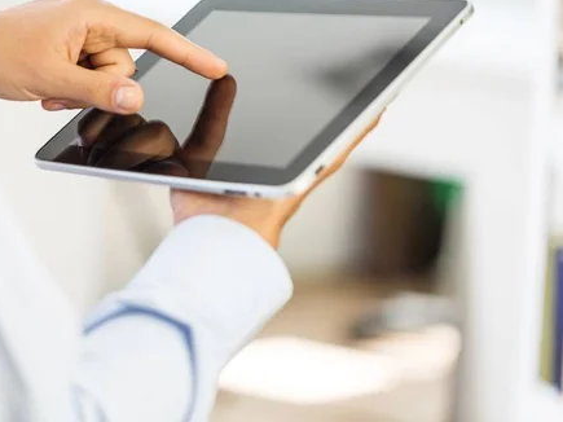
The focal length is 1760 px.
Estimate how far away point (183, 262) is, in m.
1.01
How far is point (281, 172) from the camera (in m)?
1.03
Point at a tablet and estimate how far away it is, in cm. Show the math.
Position in the image: (260, 95)
Edge pixels: (47, 168), (470, 9)
Span in the image = sqrt((470 - 47)**2 + (168 - 9)**2) = 452 px
True span ~ 29.2 cm
Distance from the camera = focal length * true span / span in the image = 1760 * 29.2 / 452 = 113.7 cm
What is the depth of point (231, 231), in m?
1.04
